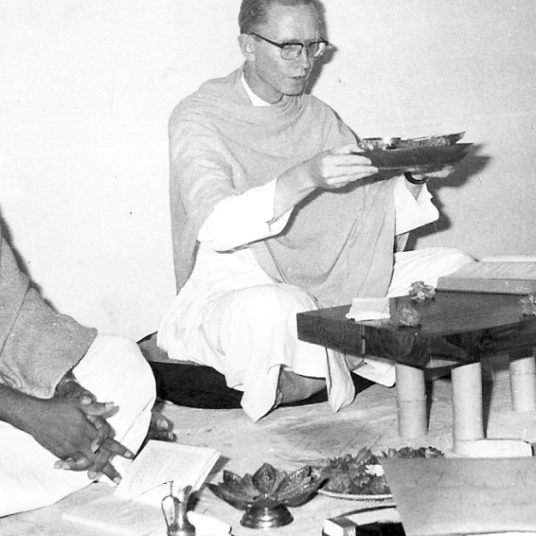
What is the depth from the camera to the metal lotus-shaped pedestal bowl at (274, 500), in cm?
306.4
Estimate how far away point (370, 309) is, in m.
3.697
